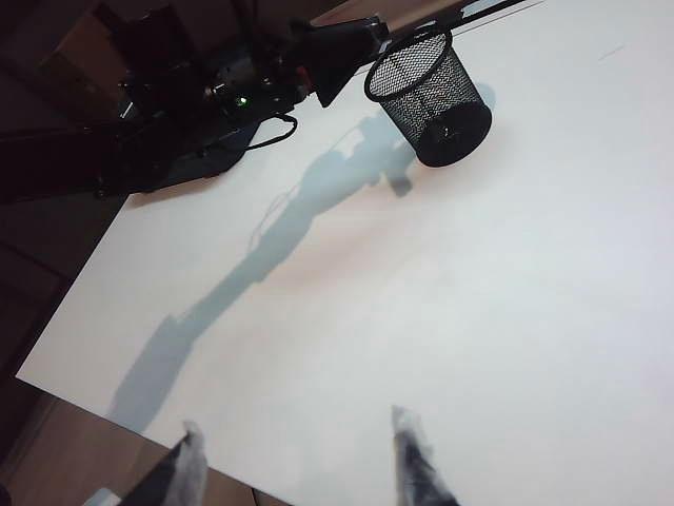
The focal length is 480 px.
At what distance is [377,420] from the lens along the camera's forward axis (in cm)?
36.7

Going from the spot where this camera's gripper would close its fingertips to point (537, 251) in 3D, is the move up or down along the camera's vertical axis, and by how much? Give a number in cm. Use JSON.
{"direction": "up", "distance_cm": 3.7}

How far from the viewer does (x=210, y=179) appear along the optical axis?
83.5cm

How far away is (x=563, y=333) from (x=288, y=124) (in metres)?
0.56

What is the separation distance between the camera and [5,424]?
2.47m

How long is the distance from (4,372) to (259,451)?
2676 millimetres

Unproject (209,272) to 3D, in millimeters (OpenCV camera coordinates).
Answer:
(-184, 29, 656)

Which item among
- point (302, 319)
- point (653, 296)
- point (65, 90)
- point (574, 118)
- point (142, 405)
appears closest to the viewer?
point (653, 296)

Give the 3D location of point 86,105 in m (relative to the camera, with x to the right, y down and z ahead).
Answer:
(-1.440, -0.817, 2.705)

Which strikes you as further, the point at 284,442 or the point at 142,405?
the point at 142,405

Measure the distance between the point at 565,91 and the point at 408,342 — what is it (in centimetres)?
26.6

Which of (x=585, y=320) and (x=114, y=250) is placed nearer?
(x=585, y=320)

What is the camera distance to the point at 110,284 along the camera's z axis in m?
0.86

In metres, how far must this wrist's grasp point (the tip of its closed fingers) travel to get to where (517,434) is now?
0.25

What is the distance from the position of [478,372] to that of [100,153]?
33.7 cm

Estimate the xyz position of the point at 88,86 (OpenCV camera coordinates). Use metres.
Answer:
(-1.392, -0.900, 2.637)

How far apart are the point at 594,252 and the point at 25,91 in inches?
117.97

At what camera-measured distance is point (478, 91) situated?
50.9 cm

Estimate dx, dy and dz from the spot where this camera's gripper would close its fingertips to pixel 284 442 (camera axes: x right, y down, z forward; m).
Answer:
(-0.041, 0.126, 0.315)

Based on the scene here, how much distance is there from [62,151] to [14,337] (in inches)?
105.15

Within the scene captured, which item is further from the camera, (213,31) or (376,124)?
(213,31)

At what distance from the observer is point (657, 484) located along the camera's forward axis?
0.800 ft

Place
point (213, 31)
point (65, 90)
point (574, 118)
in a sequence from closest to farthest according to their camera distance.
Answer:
1. point (574, 118)
2. point (213, 31)
3. point (65, 90)

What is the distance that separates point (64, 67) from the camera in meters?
2.55

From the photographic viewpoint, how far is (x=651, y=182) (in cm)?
33.5

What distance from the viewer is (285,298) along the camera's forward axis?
51.9cm

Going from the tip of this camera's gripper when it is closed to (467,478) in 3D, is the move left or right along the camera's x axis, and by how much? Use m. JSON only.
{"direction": "right", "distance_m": 0.087}
